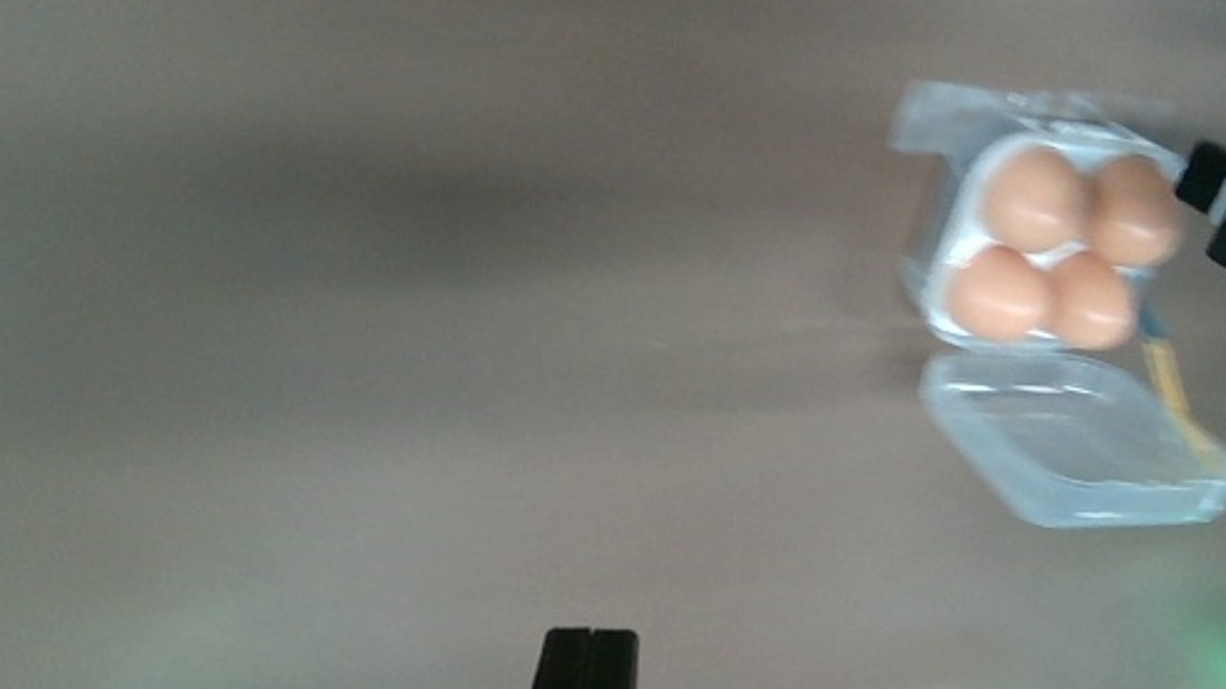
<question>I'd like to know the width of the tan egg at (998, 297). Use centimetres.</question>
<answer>approximately 4.0 cm</answer>
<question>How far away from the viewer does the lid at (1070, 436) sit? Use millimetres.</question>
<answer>approximately 417 mm</answer>
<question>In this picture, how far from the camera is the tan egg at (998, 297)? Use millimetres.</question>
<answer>approximately 400 mm</answer>
